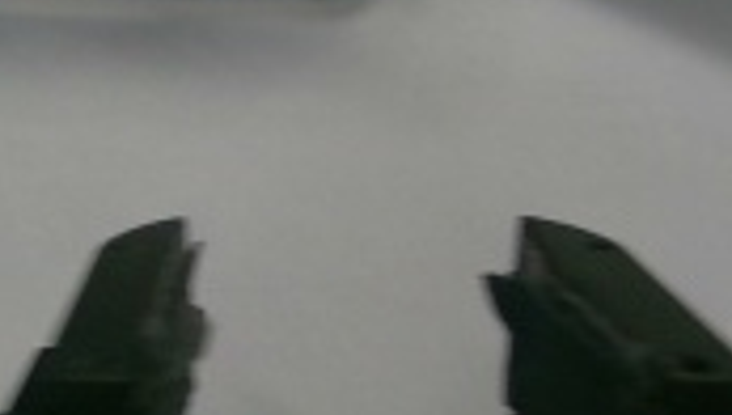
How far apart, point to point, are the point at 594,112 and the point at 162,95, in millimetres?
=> 91 mm
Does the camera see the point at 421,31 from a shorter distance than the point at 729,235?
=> nope
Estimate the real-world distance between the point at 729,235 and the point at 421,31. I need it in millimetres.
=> 77 mm
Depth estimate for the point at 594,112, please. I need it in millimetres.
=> 195 mm
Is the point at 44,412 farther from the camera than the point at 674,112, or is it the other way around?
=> the point at 674,112
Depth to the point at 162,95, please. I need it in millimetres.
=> 199 mm
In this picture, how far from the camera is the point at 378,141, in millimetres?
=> 192 mm
